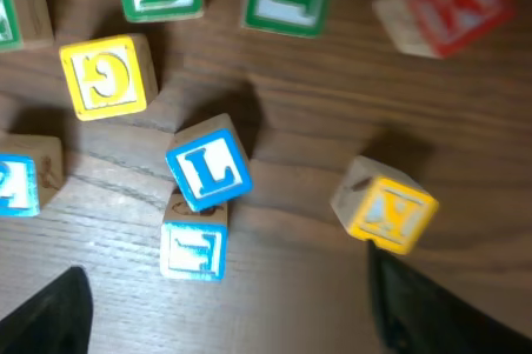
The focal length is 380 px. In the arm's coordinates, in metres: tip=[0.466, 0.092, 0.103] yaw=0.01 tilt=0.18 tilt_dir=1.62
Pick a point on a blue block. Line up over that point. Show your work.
Blue block: pixel (193, 241)
Where the gripper would land: (219, 188)
Offset right in the picture ≈ -0.011 m
Offset up in the picture ≈ -0.027 m
Picture right, in the arm's axes = (cos(yaw), sin(yaw)) = (cos(0.01), sin(0.01)) = (1.000, 0.010)
Picture up, in the arm's axes = (-sin(yaw), cos(yaw)) = (-0.010, 1.000)
Move = offset right · picture right + offset up · picture up = -0.011 · (1.000, 0.010) + (-0.027) · (-0.010, 1.000) = (-0.011, -0.027) m
New position = tip + move = (0.466, 0.092) + (-0.011, -0.027) = (0.455, 0.065) m
Length of the move = √((-0.011)² + (-0.027)²) = 0.029 m
Lined up already (within 0.02 m)? 0.029 ≥ 0.02, so no
